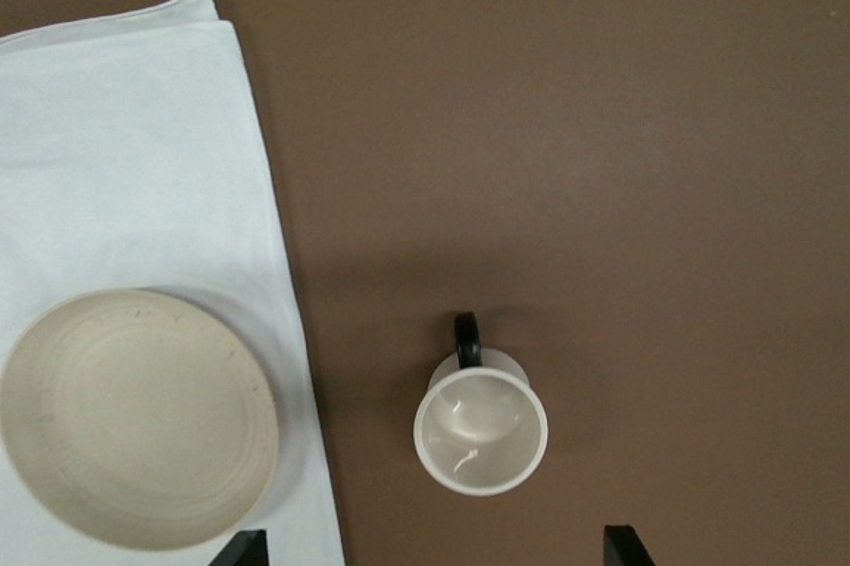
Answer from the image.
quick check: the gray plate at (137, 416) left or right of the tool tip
left

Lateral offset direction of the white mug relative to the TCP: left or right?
right

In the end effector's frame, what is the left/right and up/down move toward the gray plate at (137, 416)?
0.277 m to the left, 0.053 m down

